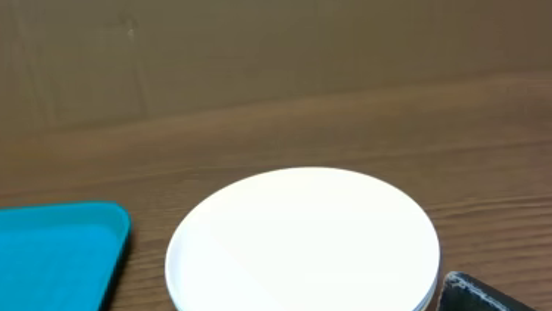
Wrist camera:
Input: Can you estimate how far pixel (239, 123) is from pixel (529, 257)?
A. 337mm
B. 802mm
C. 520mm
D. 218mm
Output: A.
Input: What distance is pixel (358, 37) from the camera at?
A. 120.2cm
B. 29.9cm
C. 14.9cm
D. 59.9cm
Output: D.
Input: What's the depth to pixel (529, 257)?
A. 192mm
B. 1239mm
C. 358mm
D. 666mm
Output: C.
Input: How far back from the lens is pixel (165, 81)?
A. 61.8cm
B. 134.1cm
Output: A.
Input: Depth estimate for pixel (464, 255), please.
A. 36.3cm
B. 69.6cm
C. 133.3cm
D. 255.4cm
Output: A.
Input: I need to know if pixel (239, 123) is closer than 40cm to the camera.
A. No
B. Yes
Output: A.
